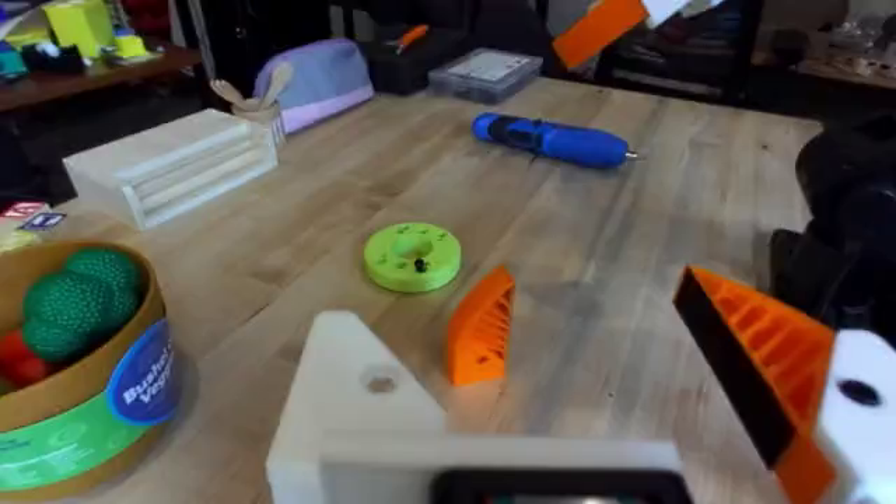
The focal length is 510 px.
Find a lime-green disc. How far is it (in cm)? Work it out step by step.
Location: (412, 251)
Edges: (364, 257), (461, 257)
Size in the image = 461 - 364 = 97 px
True size ≈ 8.7 cm
Distance = focal length * true size / size in the image = 510 * 8.7 / 97 = 45.7 cm
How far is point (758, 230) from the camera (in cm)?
53.8
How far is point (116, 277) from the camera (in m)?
0.306
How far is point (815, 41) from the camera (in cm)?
158.9
